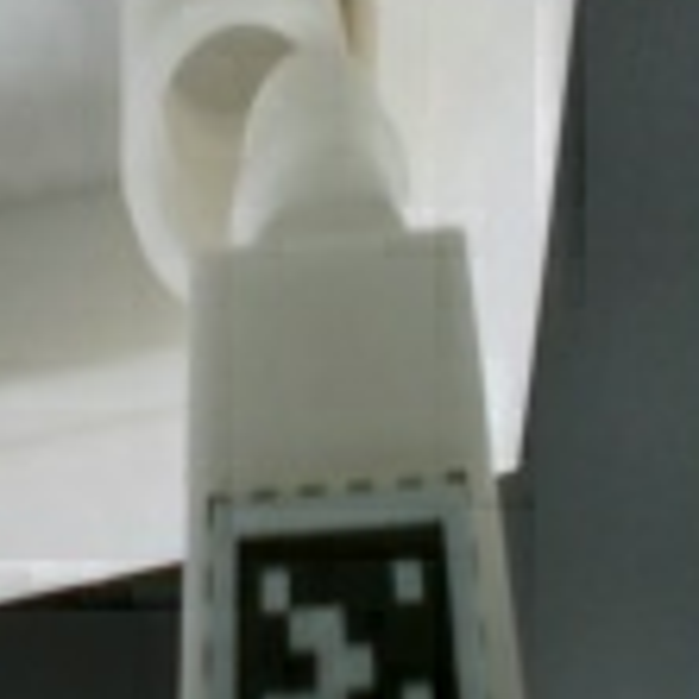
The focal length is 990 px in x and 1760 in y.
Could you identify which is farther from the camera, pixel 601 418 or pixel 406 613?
pixel 601 418

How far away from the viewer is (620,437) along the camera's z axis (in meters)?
0.219

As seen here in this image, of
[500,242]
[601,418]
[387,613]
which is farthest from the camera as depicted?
[601,418]

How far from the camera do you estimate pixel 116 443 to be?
0.155 metres

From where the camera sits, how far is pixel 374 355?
0.286 ft

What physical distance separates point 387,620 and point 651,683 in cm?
19.7

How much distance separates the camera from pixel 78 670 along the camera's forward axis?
0.717 ft

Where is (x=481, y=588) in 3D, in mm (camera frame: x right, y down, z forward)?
(11, 11, 81)

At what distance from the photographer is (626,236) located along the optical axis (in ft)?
0.647

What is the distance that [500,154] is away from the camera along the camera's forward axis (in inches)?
5.83

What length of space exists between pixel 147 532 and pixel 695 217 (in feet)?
0.364

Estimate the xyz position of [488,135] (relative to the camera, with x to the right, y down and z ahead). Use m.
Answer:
(0.020, -0.017, 0.146)

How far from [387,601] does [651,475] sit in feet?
0.527

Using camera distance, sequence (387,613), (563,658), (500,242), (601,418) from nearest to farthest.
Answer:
(387,613) < (500,242) < (601,418) < (563,658)

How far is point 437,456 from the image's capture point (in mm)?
84

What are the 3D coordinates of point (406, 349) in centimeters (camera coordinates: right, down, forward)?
(0.5, 0.0, 8.8)

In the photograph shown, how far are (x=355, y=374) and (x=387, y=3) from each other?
0.183ft

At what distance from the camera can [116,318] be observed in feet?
0.505

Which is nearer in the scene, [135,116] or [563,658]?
[135,116]

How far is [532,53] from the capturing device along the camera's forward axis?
0.142 meters

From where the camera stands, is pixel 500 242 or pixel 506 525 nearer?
pixel 500 242

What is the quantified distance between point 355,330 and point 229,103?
79mm

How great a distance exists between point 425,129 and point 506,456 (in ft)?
0.149
